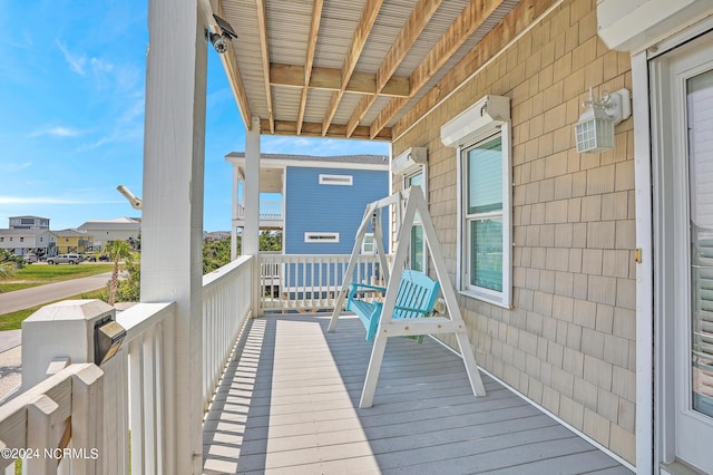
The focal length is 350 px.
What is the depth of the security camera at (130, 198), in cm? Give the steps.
Edge pixels: (118, 185), (141, 208)
Actual span ≈ 14.3 cm
Span in pixels = √((141 - 118)² + (208 - 185)²) = 33 px
Distance = focal length × actual span / span in pixels = 350 × 14.3 / 33 = 151.7 cm
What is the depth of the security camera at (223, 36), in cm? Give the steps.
Edge pixels: (211, 15), (237, 36)
Actual span ≈ 17.6 cm
Span in pixels = √((237 - 211)² + (36 - 15)²) = 33 px
Distance = focal length × actual span / span in pixels = 350 × 17.6 / 33 = 186.7 cm
